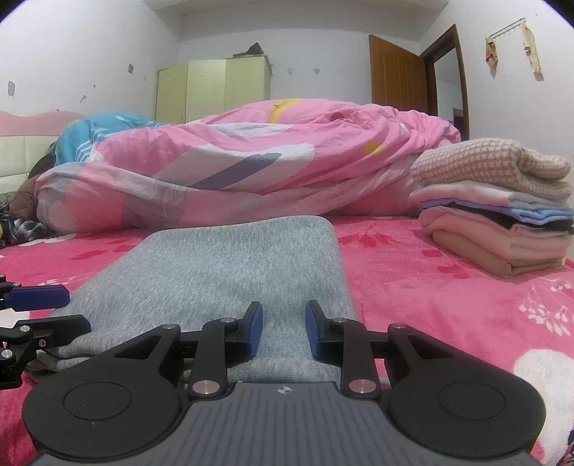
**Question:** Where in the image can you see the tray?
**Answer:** I don't see any tray in this image.

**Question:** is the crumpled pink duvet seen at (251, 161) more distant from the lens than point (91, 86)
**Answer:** no

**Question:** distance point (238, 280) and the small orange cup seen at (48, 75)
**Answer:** I can't tell, because I don't see any small orange cup.

